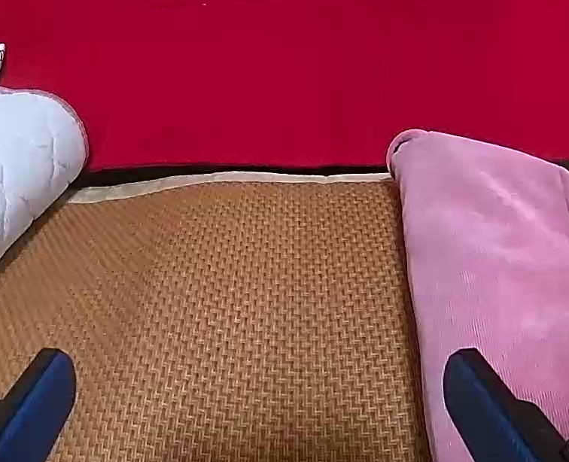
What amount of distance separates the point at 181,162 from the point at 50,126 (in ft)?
0.64

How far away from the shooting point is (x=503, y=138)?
583 mm

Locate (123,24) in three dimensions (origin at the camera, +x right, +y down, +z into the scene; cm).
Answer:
(-24.8, -32.3, 63.8)

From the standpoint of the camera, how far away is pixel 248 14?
620 mm

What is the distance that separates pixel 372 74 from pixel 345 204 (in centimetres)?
22.2

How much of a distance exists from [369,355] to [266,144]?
0.37m

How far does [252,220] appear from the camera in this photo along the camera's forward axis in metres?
0.49

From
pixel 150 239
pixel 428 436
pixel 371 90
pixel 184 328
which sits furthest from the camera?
pixel 371 90

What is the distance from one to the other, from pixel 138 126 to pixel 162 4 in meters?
0.20

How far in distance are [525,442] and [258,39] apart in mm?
637

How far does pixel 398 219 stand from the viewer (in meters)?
0.48

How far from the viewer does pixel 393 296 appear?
0.39 metres

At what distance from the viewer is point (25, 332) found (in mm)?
379

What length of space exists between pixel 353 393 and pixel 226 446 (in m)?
0.10

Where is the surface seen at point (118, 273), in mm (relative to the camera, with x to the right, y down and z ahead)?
(-166, 43, 441)

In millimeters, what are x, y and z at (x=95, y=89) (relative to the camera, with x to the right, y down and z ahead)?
(-290, -220, 647)

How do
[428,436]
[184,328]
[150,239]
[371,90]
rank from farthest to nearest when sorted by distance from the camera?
[371,90] → [150,239] → [184,328] → [428,436]

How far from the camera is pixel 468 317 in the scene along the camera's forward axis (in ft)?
1.08

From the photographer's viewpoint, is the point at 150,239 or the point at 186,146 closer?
the point at 150,239

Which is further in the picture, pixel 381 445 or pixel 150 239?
pixel 150 239

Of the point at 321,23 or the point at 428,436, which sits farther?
the point at 321,23

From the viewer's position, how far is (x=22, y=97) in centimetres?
57.6

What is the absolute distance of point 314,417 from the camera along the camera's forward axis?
0.30 m
